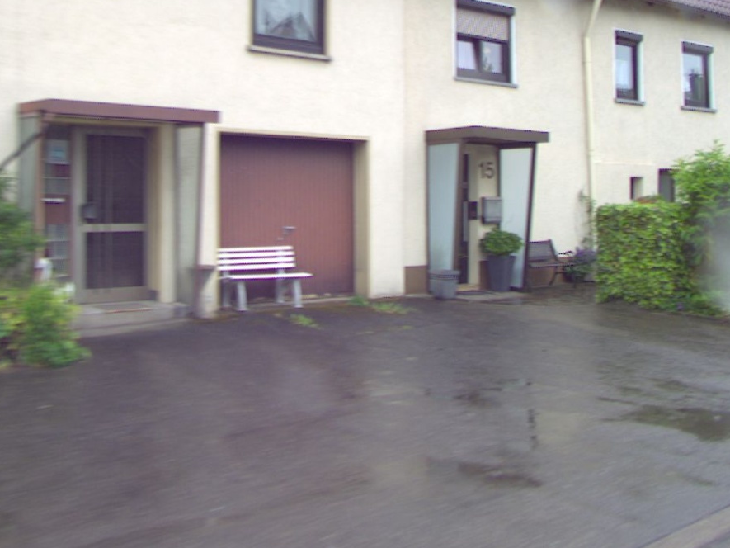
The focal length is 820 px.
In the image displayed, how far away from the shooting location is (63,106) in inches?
302

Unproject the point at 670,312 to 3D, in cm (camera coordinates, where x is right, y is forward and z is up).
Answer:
(384, 1132, -44)

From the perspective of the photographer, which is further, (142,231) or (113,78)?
(142,231)

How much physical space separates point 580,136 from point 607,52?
5.73ft

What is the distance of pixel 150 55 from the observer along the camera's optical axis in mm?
9336

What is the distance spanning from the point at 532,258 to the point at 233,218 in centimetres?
566

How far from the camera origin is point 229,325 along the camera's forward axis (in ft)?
29.9

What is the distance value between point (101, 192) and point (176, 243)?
43.1 inches

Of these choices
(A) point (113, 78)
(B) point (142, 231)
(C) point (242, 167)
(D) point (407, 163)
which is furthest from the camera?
(D) point (407, 163)

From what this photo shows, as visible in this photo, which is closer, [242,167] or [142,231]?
[142,231]

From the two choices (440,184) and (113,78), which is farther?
(440,184)

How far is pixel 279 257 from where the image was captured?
10924 millimetres

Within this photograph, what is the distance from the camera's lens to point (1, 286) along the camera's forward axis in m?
8.25

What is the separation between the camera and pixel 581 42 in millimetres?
14822

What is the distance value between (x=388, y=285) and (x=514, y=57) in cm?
446

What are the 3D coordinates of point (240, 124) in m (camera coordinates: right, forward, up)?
(-1.58, 10.23, 1.83)

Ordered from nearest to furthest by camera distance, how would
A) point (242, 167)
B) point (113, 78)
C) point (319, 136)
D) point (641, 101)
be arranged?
point (113, 78) < point (242, 167) < point (319, 136) < point (641, 101)

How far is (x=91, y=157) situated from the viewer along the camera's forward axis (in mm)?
9177

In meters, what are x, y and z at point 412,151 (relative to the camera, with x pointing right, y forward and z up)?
(0.68, 12.26, 1.74)

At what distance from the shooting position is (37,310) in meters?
7.01

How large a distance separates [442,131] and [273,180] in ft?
9.10

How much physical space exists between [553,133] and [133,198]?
7785 mm

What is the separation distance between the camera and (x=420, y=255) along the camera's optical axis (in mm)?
12451
